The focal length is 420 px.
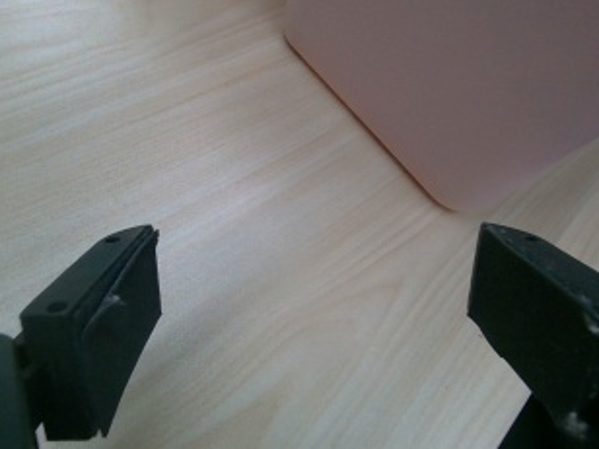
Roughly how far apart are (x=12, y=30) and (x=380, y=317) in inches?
7.72

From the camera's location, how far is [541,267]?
79mm

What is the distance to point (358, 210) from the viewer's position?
198 millimetres

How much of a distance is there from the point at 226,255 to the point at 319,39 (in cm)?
12.0

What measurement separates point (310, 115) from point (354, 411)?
136 mm

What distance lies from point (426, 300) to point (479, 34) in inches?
4.32

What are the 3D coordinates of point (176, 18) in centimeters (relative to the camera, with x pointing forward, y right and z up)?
(20.6, -6.2, 10.3)

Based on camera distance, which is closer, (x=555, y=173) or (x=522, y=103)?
(x=522, y=103)

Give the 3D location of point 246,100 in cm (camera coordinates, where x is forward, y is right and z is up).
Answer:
(20.0, -2.6, 6.0)

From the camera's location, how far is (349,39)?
0.650 ft

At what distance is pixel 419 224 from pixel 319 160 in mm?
57

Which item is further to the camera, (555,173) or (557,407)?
(555,173)

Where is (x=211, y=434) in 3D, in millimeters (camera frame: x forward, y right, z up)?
(136, -29, -69)

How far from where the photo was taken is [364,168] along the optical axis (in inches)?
8.29

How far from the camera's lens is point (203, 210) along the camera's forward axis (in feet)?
0.551

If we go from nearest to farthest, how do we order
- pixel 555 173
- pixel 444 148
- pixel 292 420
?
pixel 292 420 < pixel 444 148 < pixel 555 173

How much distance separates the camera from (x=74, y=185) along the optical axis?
15.2 cm

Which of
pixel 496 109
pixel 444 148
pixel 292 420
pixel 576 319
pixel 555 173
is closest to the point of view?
pixel 576 319

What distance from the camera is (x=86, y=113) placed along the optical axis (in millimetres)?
166

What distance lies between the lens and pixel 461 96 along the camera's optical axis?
176 millimetres

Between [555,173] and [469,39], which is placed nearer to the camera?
[469,39]

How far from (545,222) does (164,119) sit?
0.693 feet

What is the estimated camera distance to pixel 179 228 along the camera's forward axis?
0.529 feet
